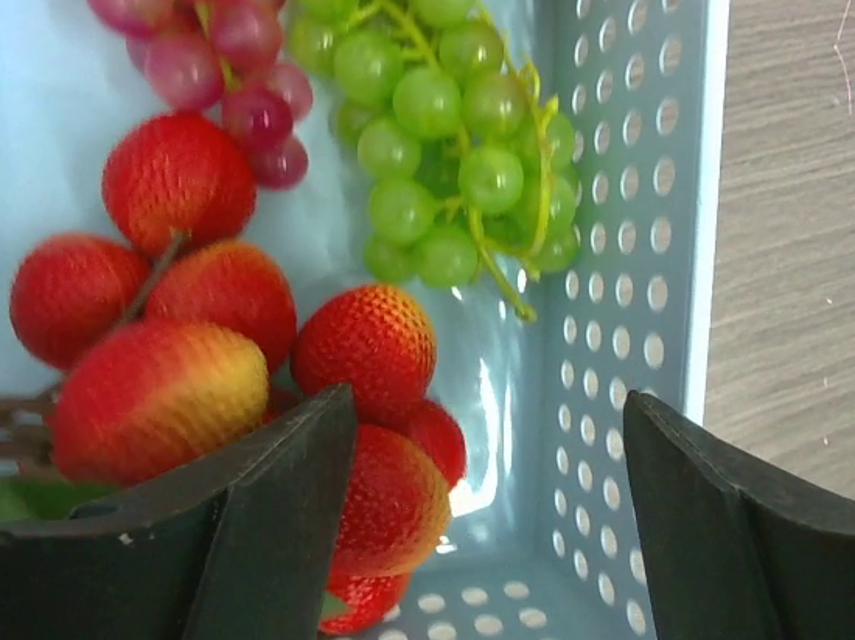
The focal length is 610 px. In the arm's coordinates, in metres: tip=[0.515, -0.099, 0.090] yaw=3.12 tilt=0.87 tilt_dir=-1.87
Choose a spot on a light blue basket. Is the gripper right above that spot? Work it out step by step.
Light blue basket: pixel (529, 608)
Where the gripper would land: (432, 369)
Error right in the image: about 0.028 m
Error up in the image: about -0.078 m
Image right, in the arm's axes = (cos(yaw), sin(yaw)) = (cos(3.12), sin(3.12)) = (-1.000, 0.022)
Image up, in the arm's axes = (-sin(yaw), cos(yaw)) = (-0.022, -1.000)
Move = error right * image right + error up * image up = 0.028 * (-1.000, 0.022) + (-0.078) * (-0.022, -1.000) = (-0.026, 0.079) m
Goal = tip + move = (0.515, -0.099) + (-0.026, 0.079) = (0.489, -0.020) m
Distance to move = sqrt((-0.026)^2 + 0.079^2) = 0.083 m
Lined up (within 0.02 m)? 0.083 >= 0.02, so no
